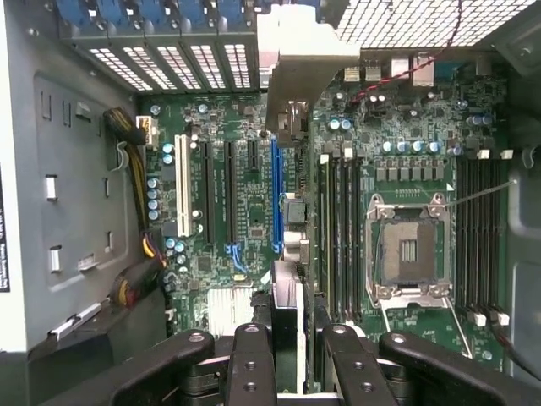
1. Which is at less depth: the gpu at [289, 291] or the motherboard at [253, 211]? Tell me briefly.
The gpu, I think.
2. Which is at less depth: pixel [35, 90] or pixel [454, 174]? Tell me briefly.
Pixel [35, 90], I think.
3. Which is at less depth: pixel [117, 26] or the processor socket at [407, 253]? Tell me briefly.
Pixel [117, 26], I think.
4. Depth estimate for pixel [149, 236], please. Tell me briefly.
Roughly 269 mm.
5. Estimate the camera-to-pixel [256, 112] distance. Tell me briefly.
Depth: 291 mm.
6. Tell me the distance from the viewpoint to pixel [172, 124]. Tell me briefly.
The camera is 291 mm from pixel [172, 124].
